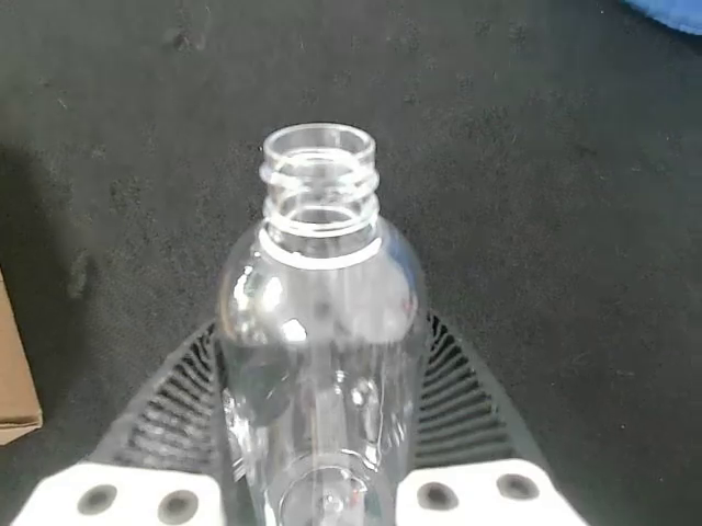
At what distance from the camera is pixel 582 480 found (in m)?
0.182

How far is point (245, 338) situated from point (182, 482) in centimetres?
3.6

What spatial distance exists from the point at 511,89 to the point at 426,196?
6.3 centimetres

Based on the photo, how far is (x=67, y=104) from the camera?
256 millimetres

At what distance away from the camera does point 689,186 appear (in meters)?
0.202

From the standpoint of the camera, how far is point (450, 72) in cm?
23.0

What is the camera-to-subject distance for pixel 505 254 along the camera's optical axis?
0.206m

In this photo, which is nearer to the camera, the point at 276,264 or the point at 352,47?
the point at 276,264

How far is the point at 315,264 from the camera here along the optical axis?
0.104 m

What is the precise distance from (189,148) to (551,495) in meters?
0.214

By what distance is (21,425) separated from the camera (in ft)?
0.667

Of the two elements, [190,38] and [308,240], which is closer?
[308,240]

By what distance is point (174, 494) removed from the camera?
0.076m

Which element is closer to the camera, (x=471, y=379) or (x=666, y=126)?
(x=471, y=379)

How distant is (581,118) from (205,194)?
0.170 meters

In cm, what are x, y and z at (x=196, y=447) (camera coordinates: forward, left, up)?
(8.9, 2.6, -3.4)

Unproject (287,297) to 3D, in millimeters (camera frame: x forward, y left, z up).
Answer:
(105, 12, -8)

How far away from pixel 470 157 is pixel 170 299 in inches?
5.76

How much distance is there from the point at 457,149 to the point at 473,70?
39mm

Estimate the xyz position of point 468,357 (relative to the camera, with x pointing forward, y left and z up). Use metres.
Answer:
(0.109, -0.027, -0.022)

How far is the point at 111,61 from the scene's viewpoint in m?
0.259
